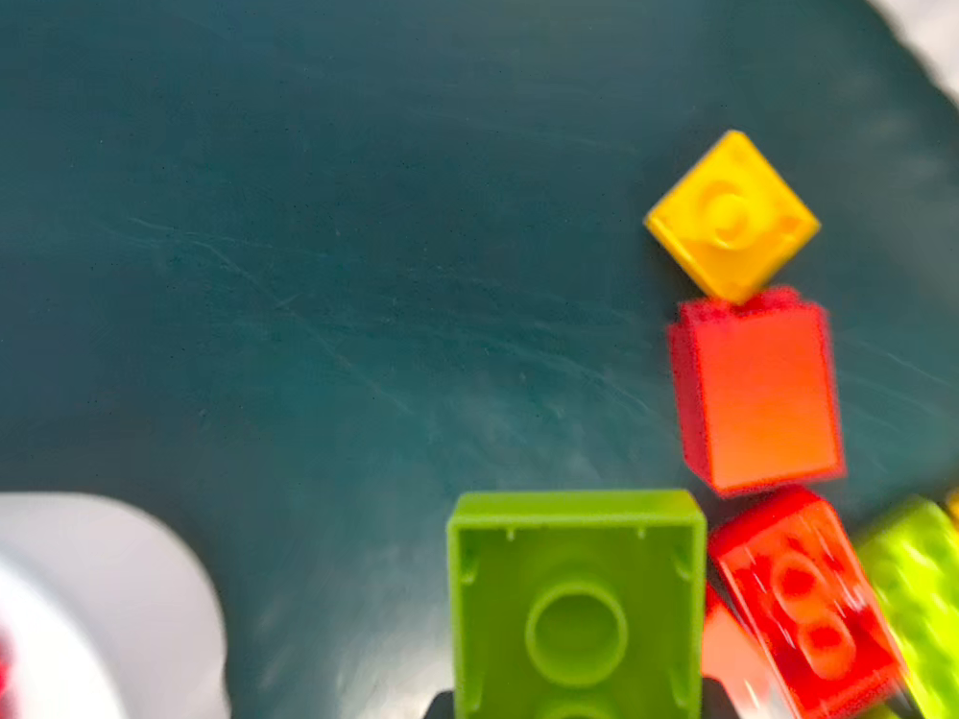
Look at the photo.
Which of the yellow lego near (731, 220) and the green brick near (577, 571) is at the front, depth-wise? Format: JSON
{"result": "green brick"}
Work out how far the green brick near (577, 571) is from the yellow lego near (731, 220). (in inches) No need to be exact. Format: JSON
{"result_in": 5}
